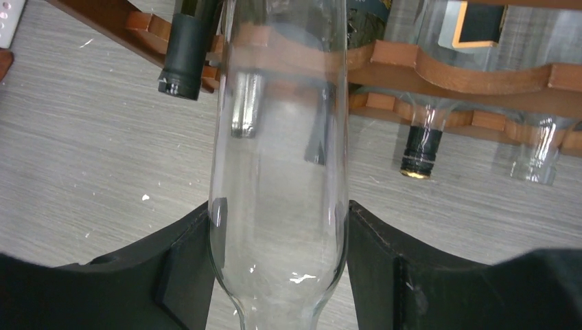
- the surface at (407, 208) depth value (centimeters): 31.4
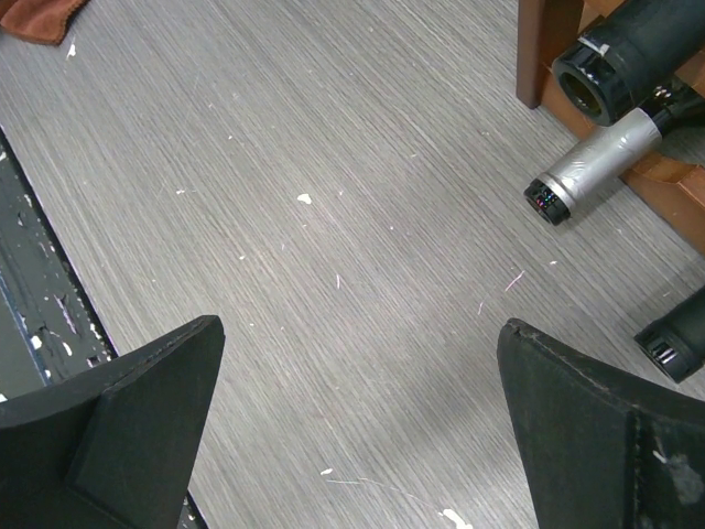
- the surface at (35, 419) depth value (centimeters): 7.1
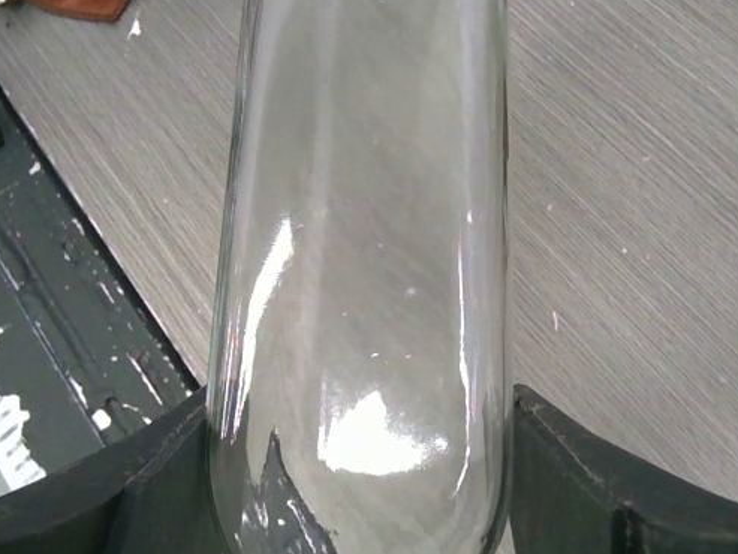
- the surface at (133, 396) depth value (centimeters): 38.0
